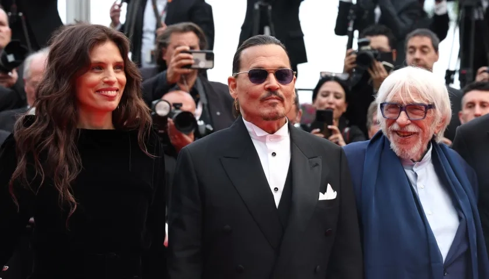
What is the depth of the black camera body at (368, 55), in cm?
603.9
